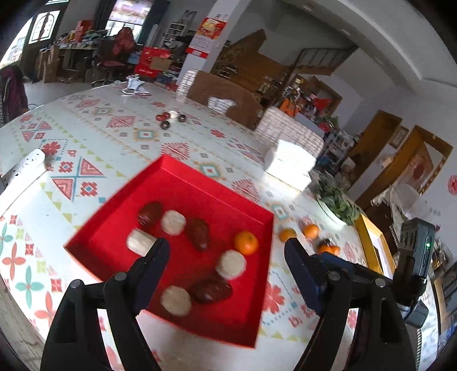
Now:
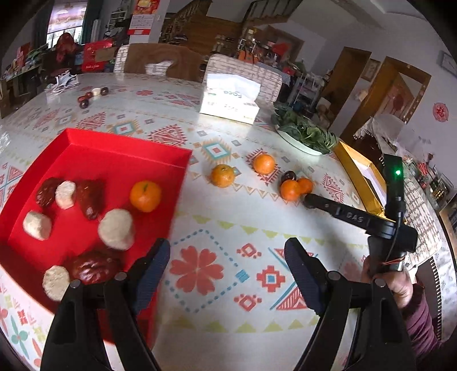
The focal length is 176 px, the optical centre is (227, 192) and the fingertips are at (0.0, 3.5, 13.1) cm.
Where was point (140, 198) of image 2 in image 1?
[246, 245]
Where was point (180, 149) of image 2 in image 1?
[265, 210]
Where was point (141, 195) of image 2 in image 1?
[247, 243]
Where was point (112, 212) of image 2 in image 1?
[231, 252]
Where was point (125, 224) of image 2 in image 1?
[240, 264]
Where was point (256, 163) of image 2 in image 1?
[306, 229]
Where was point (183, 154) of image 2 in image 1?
[269, 217]
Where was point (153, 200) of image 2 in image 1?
[253, 248]
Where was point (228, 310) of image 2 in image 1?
[284, 325]
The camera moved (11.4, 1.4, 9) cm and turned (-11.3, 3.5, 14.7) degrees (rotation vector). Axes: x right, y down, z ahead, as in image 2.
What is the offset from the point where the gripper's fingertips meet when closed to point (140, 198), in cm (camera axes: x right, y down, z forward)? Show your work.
Match in image 1: (246, 245)
Lens distortion: too large to triangulate
Depth by eye ≈ 16.4 cm
Right of the camera ≈ -8.9 cm
Down from the camera ≈ 0.6 cm
From the fingertips = (right, down, depth) − fingertips = (-8.9, 0.6, 16.4) − (0.0, 3.5, 13.1) = (-8.9, -2.9, 3.3) cm
Between the fingers? no
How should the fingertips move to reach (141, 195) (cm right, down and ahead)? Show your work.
Match in image 1: (247, 243)
Lens distortion: too large to triangulate
Depth by eye ≈ 16.5 cm
Right of the camera ≈ -8.8 cm
Down from the camera ≈ 0.2 cm
From the fingertips = (right, down, depth) − fingertips = (-8.8, 0.2, 16.5) − (0.0, 3.5, 13.1) = (-8.8, -3.3, 3.4) cm
Between the fingers? no
